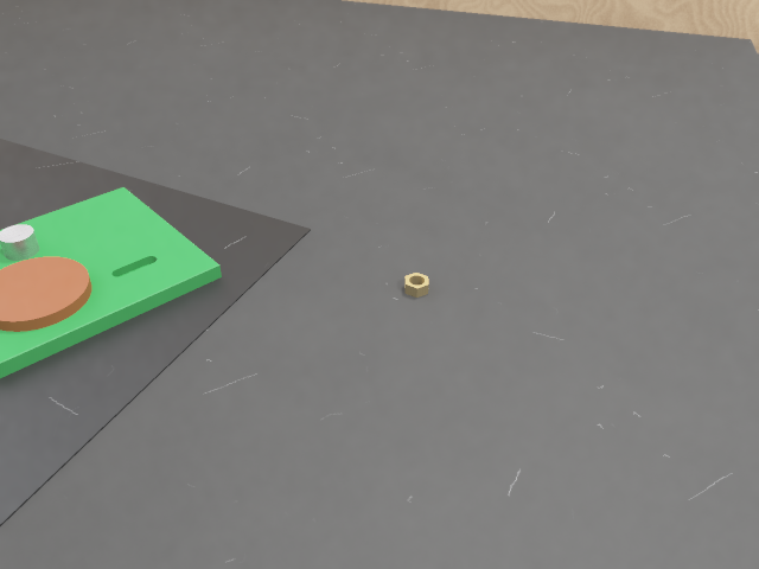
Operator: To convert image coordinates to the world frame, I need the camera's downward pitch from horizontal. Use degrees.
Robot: About 37 deg
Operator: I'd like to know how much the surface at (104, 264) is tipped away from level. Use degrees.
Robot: About 0 deg
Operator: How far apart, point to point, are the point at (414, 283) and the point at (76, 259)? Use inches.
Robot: About 7.5 inches
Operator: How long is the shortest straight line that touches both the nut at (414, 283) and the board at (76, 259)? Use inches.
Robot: About 4.1 inches
